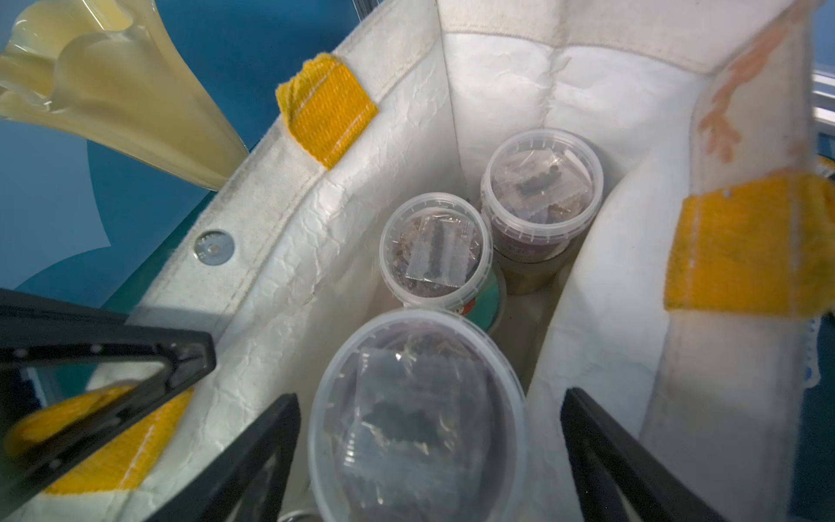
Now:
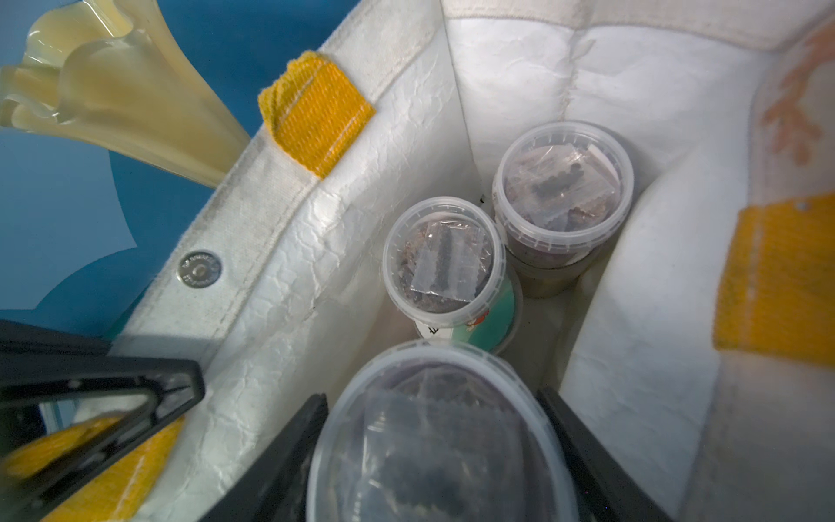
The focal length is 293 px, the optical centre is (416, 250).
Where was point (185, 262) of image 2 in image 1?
[201, 240]
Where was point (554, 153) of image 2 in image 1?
[535, 156]
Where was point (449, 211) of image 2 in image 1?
[441, 206]
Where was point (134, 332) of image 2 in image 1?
[150, 303]
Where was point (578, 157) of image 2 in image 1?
[556, 160]
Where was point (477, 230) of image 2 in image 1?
[466, 223]
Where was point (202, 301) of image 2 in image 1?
[215, 277]
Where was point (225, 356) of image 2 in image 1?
[233, 331]
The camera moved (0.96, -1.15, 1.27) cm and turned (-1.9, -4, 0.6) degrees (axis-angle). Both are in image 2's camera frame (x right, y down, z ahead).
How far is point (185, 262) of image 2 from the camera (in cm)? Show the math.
In image 1: (201, 240)
Lens distortion: small
Without the rotation = (201, 240) rotated by (1.9, 4, -0.6) degrees = (231, 233)
Parallax in x = 231 - 185 = 46 px
Pixels from centre = 231 - 416 = -185 px
Depth = (focal length · move right - pixels from centre · move ahead) / parallax = (293 · 0.96 - (-185) · 1.27) / 46 = (281.28 - (-234.95)) / 46 = 516.23 / 46 = 11.2 cm
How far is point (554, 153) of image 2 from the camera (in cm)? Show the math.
In image 1: (535, 156)
Lens distortion: small
Without the rotation = (535, 156) rotated by (1.9, 4, -0.6) degrees = (560, 141)
Parallax in y = 141 - 153 = -12 px
Pixels from centre = 141 - 250 = -109 px
Depth = (focal length · move down - pixels from centre · move ahead) / parallax = (293 · (-1.15) - (-109) · 1.27) / (-12) = (-336.95 - (-138.43)) / (-12) = -198.52 / (-12) = 16.5 cm
